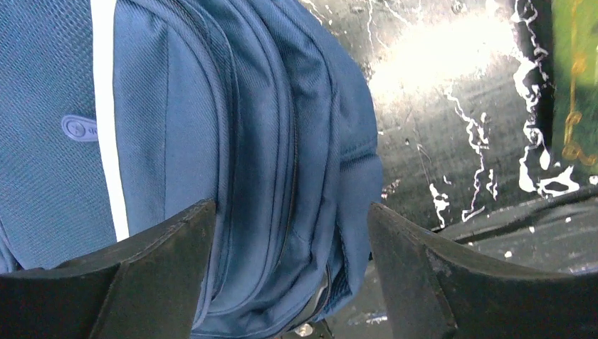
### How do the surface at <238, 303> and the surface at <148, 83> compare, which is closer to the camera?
the surface at <148, 83>

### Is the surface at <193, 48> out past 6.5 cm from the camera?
yes

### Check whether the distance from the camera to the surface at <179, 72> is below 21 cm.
yes

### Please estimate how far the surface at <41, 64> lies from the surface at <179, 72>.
approximately 7.3 cm

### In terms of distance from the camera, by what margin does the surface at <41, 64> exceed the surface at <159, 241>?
approximately 5.4 cm

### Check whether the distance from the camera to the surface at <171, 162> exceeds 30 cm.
no

